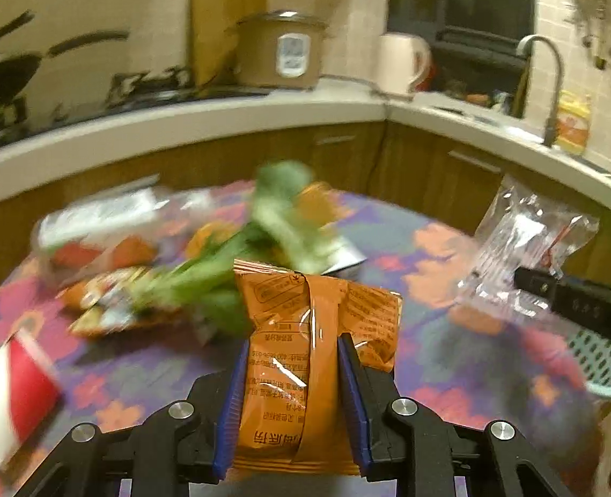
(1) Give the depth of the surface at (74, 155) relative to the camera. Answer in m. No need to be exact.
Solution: The camera is 0.33m from the surface at (74, 155).
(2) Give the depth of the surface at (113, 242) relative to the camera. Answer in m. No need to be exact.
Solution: The camera is 0.26m from the surface at (113, 242).
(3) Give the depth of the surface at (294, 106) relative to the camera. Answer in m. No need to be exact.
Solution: The camera is 0.59m from the surface at (294, 106).
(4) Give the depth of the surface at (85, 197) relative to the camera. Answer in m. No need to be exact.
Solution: The camera is 0.37m from the surface at (85, 197).
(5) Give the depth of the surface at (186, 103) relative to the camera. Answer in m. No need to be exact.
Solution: The camera is 0.50m from the surface at (186, 103).
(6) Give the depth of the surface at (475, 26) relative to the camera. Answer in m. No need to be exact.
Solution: The camera is 1.05m from the surface at (475, 26).
